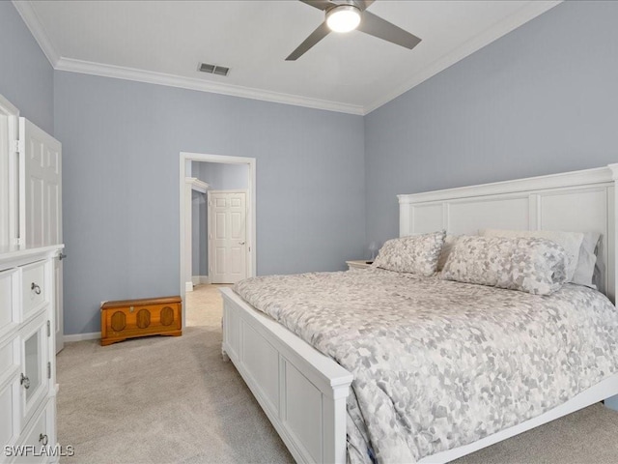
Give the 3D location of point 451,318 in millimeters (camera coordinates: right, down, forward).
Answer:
(631, 383, 1505)

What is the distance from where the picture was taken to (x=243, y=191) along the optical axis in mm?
7199

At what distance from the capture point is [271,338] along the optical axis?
1746mm

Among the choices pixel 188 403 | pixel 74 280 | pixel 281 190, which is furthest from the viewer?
pixel 281 190

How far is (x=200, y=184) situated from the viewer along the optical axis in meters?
6.95

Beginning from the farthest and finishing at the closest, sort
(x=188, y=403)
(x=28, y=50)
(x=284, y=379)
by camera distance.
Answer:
(x=28, y=50) > (x=188, y=403) > (x=284, y=379)

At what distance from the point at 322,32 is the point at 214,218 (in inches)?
215

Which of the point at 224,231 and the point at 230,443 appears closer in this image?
the point at 230,443

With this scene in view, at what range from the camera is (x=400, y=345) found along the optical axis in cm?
131

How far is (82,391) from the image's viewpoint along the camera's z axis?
238 cm

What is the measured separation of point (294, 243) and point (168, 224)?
5.15 ft

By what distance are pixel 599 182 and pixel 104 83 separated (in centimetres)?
449

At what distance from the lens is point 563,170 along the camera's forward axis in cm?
252

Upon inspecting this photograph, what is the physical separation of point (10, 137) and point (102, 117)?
4.54 feet

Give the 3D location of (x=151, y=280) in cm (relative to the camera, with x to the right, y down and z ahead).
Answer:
(-178, 55, 382)

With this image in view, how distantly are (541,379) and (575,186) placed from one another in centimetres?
146

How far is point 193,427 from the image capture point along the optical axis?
6.35 feet

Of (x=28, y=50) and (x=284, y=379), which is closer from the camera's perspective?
(x=284, y=379)

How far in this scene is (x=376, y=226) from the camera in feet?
15.3

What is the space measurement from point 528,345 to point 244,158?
140 inches

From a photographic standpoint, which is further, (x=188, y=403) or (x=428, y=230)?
(x=428, y=230)

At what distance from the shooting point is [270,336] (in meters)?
1.75

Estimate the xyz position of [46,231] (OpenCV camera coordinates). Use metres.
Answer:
(-2.24, 0.00, 2.90)
